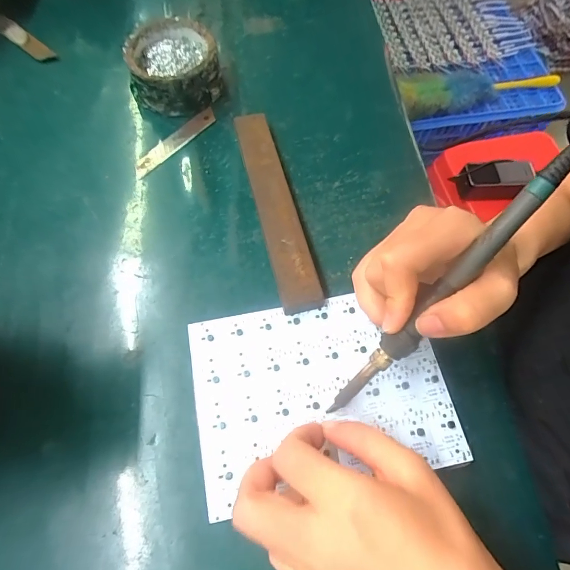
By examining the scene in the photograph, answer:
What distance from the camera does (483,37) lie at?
93.1cm

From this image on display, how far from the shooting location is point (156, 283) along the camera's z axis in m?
0.299

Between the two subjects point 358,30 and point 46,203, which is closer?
point 46,203

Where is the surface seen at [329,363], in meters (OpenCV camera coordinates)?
(0.031, 0.055, 0.267)

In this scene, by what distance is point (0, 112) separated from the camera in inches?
14.24

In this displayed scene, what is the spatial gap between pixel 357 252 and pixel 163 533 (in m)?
0.239

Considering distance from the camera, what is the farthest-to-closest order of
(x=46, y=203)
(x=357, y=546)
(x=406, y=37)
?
(x=406, y=37) → (x=46, y=203) → (x=357, y=546)

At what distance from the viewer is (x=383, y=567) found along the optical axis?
0.160 metres

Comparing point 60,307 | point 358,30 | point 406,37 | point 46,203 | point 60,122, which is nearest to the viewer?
point 60,307

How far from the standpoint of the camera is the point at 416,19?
0.939 m

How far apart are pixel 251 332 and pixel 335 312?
0.209 ft

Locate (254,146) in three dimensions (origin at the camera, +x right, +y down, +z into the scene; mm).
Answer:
(-26, -122, 334)

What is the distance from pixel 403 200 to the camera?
333 millimetres

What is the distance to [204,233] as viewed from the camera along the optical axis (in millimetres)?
318

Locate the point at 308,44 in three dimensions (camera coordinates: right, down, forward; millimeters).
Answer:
(26, -267, 420)

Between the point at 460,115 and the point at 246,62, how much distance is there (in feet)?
2.048

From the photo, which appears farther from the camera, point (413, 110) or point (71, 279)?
point (413, 110)

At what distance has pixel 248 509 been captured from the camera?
179 mm

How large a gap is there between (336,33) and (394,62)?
538 mm

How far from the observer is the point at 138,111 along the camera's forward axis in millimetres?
372

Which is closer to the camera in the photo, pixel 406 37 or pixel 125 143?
pixel 125 143

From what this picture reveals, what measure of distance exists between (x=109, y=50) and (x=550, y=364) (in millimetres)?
521

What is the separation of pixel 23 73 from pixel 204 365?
358 mm
